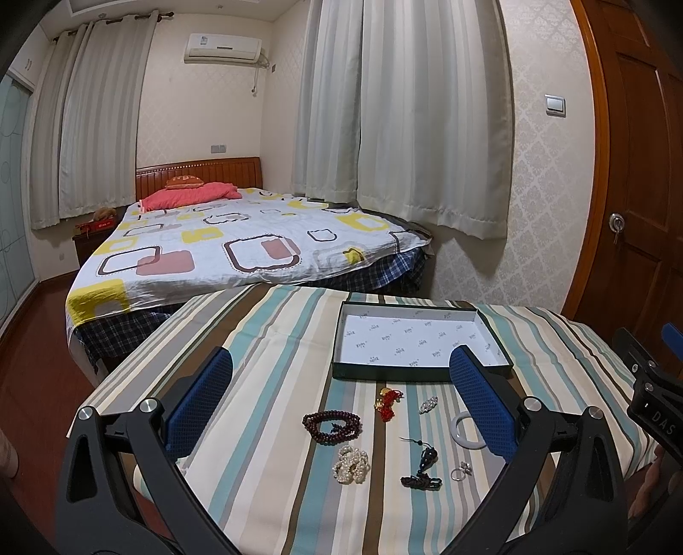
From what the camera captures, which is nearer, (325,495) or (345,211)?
(325,495)

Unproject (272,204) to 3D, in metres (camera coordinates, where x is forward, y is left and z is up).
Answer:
(1.725, 0.479, 0.491)

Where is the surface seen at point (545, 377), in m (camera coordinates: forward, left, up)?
(0.382, -0.408, -0.205)

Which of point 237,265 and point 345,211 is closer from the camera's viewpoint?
point 237,265

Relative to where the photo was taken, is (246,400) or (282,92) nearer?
(246,400)

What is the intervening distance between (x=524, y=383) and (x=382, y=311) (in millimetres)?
351

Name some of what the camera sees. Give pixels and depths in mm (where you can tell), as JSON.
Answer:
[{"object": "small ring", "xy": [460, 471]}, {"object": "dark corded pendant", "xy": [422, 467], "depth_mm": 252}, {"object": "dark red bead bracelet", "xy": [332, 425]}, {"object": "worktop", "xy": [264, 341], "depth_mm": 483}, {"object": "shallow dark-rimmed box", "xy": [420, 373], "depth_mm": 395}, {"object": "small silver brooch", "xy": [428, 405], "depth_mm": 351}]

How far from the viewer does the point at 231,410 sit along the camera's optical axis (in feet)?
1.067

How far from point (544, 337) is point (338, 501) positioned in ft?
1.976

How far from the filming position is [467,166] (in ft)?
2.998

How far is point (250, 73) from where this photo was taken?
2143 millimetres

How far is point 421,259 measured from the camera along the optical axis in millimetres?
1256

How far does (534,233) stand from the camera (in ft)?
2.731

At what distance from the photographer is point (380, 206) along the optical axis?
1346 millimetres

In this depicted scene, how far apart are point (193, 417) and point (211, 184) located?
245.1cm

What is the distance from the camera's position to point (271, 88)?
222.2cm

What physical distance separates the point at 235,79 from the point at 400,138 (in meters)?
2.281

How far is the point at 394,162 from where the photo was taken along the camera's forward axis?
1180 mm
